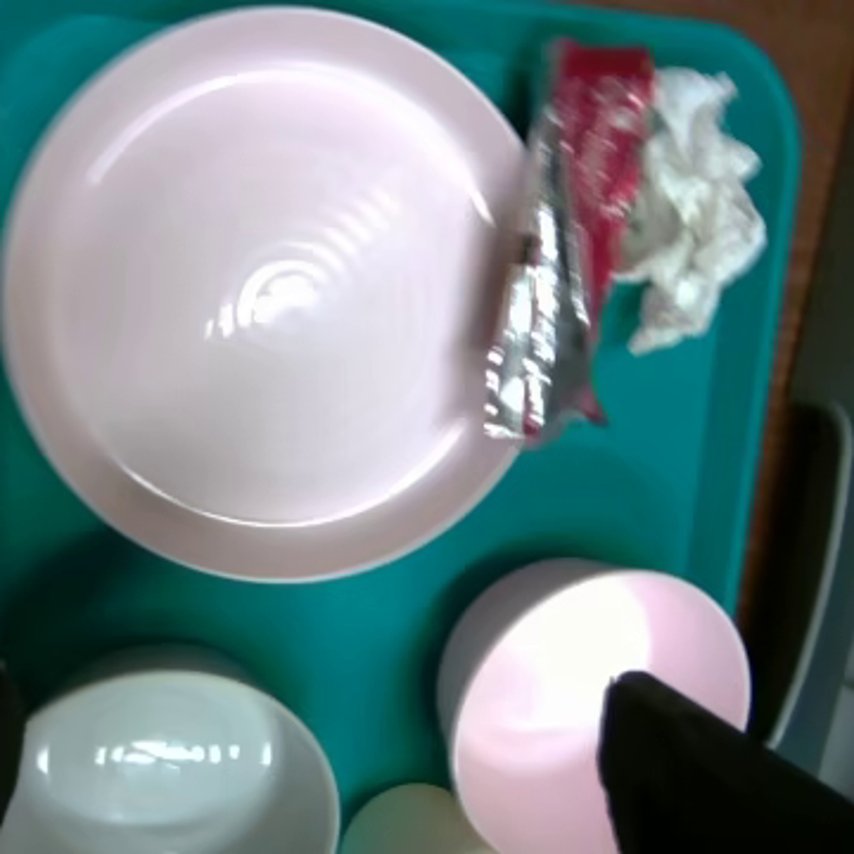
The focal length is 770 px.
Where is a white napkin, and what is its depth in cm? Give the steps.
Location: (696, 240)
Edge pixels: (674, 343), (728, 78)
Size in the image = sqrt((728 - 674)**2 + (343 - 78)**2) = 270 px
True size ~ 9.3 cm
Depth = focal length * true size / size in the image = 770 * 9.3 / 270 = 26.5 cm
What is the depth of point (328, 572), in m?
0.271
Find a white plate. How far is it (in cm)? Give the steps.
Location: (273, 176)
Edge pixels: (4, 288), (485, 300)
Size in the image = sqrt((485 - 4)**2 + (300 - 288)**2) = 481 px
True size ~ 16.3 cm
Depth = focal length * true size / size in the image = 770 * 16.3 / 481 = 26.1 cm
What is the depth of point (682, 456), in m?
0.314
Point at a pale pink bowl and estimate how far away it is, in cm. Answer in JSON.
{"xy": [580, 620], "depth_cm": 31.8}
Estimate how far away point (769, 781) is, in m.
0.066
